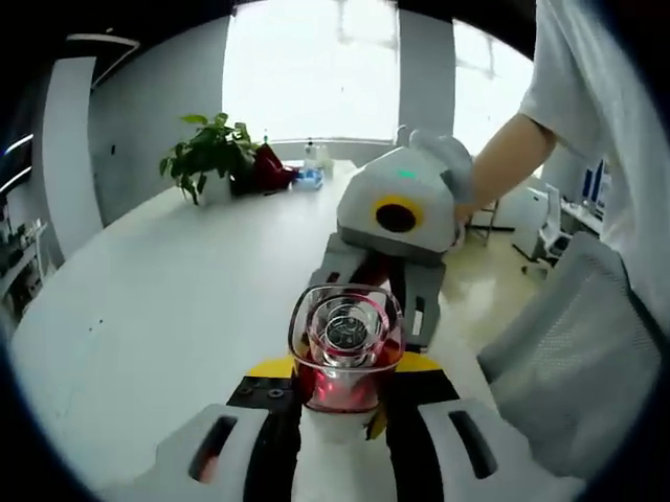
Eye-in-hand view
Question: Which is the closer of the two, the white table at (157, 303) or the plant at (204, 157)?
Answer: The white table.

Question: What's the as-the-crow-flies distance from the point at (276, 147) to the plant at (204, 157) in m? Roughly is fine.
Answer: 1.6 m.

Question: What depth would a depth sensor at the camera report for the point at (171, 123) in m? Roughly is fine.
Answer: 1.6 m.

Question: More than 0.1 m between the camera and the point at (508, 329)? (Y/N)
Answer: Y.

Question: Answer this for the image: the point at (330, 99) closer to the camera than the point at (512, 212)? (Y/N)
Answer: Y.

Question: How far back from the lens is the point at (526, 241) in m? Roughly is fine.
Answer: 2.1 m.

